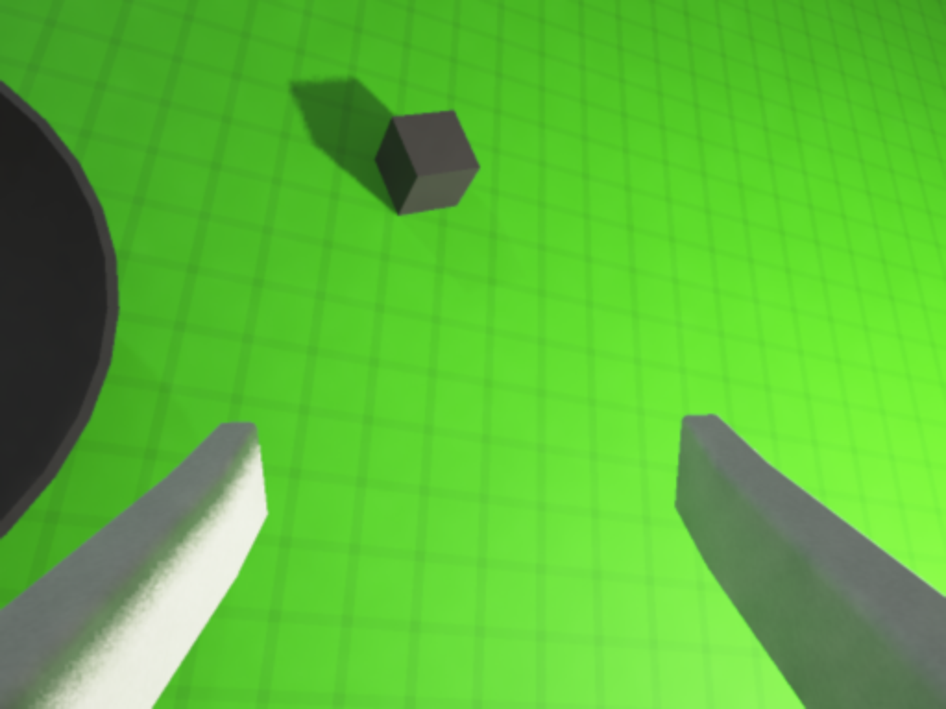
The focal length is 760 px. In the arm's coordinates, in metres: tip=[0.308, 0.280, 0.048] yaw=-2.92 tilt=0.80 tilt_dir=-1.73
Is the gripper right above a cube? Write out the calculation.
Cube: pixel (425, 161)
Spot straight below the gripper: (321, 573)
Gap right in the picture ~ 0.026 m
Gap up in the picture ~ 0.150 m
Picture right, in the arm's axes = (cos(yaw), sin(yaw)) = (cos(-2.92), sin(-2.92)) = (-0.976, -0.220)
Picture up, in the arm's axes = (-sin(yaw), cos(yaw)) = (0.220, -0.976)
Move = gap right * picture right + gap up * picture up = 0.026 * (-0.976, -0.220) + 0.150 * (0.220, -0.976) = (0.008, -0.152) m
Goal = tip + move = (0.308, 0.280) + (0.008, -0.152) = (0.316, 0.128) m
Length of the move = sqrt(0.008**2 + (-0.152)**2) = 0.152 m
Lined up (within 0.02 m)? 0.152 >= 0.02, so no
